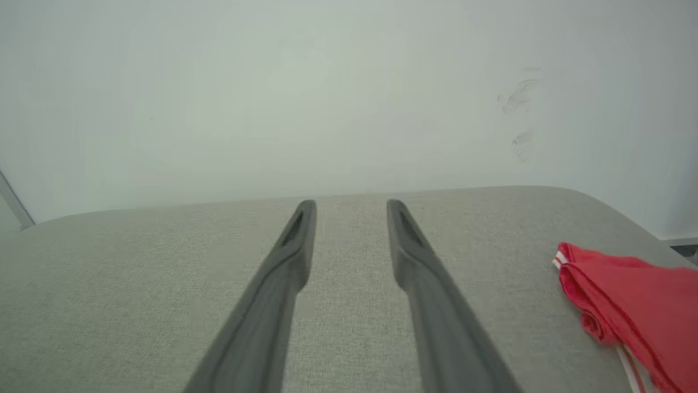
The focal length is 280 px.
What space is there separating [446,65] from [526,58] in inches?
6.16

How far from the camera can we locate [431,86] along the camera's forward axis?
573 millimetres

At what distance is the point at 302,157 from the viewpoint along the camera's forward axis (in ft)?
2.195

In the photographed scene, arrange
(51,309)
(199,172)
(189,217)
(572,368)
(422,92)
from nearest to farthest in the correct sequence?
1. (572,368)
2. (51,309)
3. (189,217)
4. (422,92)
5. (199,172)

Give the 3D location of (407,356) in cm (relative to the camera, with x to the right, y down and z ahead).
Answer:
(4.4, 12.2, 20.9)

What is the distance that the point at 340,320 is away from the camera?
24.2cm

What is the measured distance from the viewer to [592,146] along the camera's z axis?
1.937 ft

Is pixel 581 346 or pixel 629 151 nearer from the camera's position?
pixel 581 346

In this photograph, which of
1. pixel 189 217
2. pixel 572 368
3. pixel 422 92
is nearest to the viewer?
pixel 572 368

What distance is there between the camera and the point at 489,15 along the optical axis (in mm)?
507

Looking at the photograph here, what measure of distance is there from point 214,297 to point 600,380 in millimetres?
328

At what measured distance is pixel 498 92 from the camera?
566 mm

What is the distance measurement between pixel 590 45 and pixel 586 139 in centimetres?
19.2

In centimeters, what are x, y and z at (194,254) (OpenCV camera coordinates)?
(-20.2, 7.5, 35.4)

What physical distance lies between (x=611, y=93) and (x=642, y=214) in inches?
13.22

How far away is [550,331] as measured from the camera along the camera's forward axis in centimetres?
21.5

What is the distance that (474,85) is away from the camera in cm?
56.4

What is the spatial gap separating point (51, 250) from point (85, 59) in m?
0.481

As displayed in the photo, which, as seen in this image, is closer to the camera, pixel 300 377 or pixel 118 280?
pixel 300 377

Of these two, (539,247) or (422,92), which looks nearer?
(539,247)

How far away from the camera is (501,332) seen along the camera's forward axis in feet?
0.717

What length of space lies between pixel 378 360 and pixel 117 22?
2.682ft

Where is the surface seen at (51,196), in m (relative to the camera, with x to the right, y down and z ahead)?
(-0.924, 0.001, 0.807)
